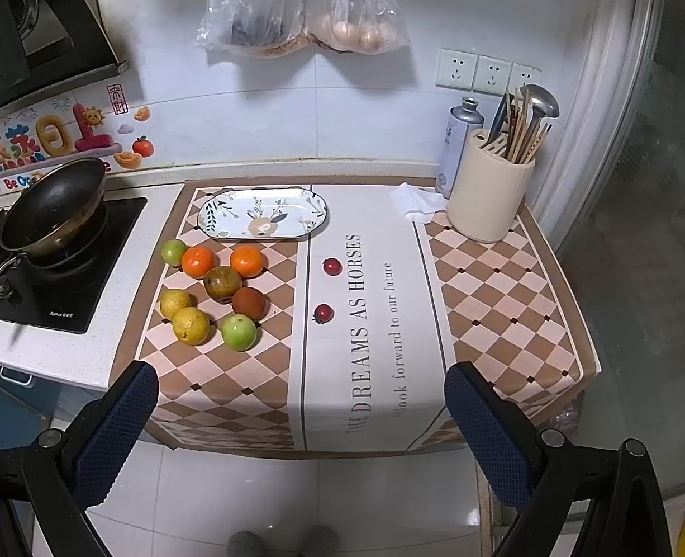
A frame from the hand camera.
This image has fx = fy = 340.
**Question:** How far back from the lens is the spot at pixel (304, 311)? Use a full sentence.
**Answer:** In camera coordinates, the spot at pixel (304, 311) has a depth of 57.9 cm.

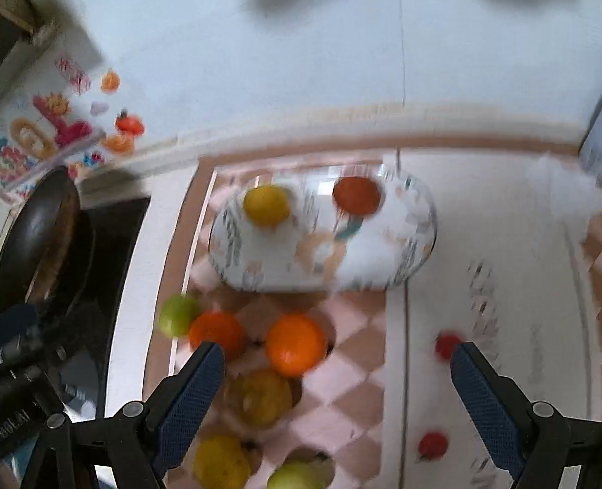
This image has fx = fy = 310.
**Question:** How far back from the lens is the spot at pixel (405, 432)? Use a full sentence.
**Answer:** In camera coordinates, the spot at pixel (405, 432) has a depth of 25.0 cm.

